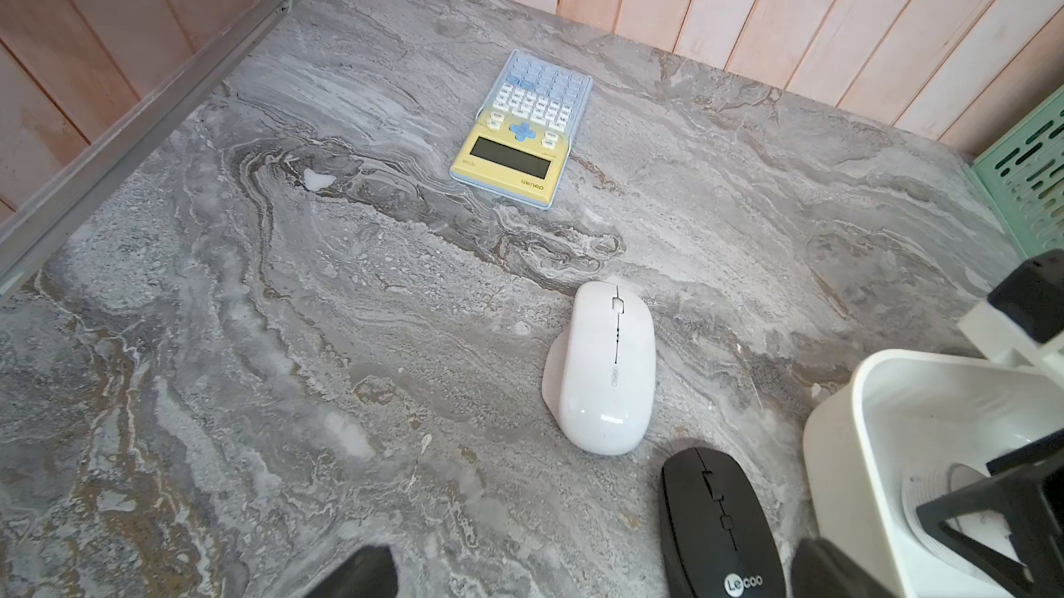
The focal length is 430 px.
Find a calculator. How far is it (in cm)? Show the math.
Pixel: (513, 153)
Opposite edges: (478, 111), (571, 144)
Apparent span = sqrt((571 - 478)^2 + (144 - 111)^2) = 99 px
Real span ≈ 8.0 cm
Depth = focal length * real span / apparent span = 430 * 8.0 / 99 = 34.7 cm
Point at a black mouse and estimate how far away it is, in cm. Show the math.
Pixel: (719, 548)
Opposite edges: (664, 566), (775, 544)
Apparent span = sqrt((775 - 664)^2 + (566 - 544)^2) = 113 px
Real span ≈ 5.9 cm
Depth = focal length * real span / apparent span = 430 * 5.9 / 113 = 22.5 cm
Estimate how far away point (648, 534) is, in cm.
23.7
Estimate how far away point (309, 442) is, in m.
0.221
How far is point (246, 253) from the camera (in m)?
0.262
